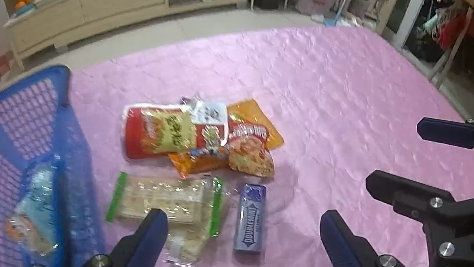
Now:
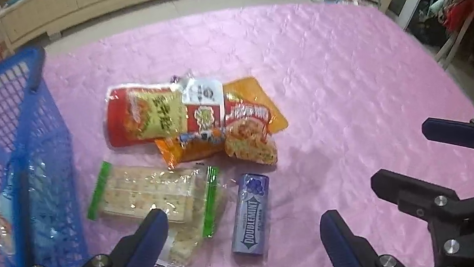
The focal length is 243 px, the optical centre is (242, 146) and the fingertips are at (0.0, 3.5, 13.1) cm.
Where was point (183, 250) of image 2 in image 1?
[192, 248]
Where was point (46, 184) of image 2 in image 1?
[67, 190]
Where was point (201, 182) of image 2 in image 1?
[207, 191]
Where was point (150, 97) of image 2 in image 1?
[164, 116]
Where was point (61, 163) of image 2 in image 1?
[81, 172]
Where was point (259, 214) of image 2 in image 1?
[257, 218]
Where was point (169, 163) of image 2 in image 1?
[181, 174]
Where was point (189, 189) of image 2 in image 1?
[198, 196]
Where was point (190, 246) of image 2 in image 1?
[197, 244]
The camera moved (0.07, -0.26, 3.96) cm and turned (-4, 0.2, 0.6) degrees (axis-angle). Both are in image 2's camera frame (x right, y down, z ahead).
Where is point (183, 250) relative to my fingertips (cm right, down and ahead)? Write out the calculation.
Match in image 1: (192, 248)
Lens distortion: noticeable, but triangulation still works here
With the camera's turn undone = (192, 248) rotated by (4, -0.2, -0.6) degrees = (193, 229)
Parallax in y = 229 - 250 = -21 px
Pixels from centre = 229 - 146 = 83 px
Depth = (focal length × move down - pixels from centre × move ahead) / parallax = (243 × (-0.26) - 83 × 3.96) / (-21) = (-63.18 - 328.68) / (-21) = -391.86 / (-21) = 18.7 cm
Right of the camera ≈ -4.9 cm
Down from the camera ≈ 8.8 cm
From the fingertips = (right, down, depth) - fingertips = (-4.9, 8.8, 18.7) - (0.0, 3.5, 13.1) = (-4.9, 5.3, 5.6) cm
If I closed now, would that point be between the fingertips? no
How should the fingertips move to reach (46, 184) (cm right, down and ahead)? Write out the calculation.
Match in image 1: (67, 190)
Lens distortion: too large to triangulate
Estimated depth ≈ 14.5 cm
Right of the camera ≈ -15.6 cm
Down from the camera ≈ 3.0 cm
From the fingertips = (right, down, depth) - fingertips = (-15.6, 3.0, 14.5) - (0.0, 3.5, 13.1) = (-15.6, -0.5, 1.4) cm
If I closed now, would that point be between the fingertips? no
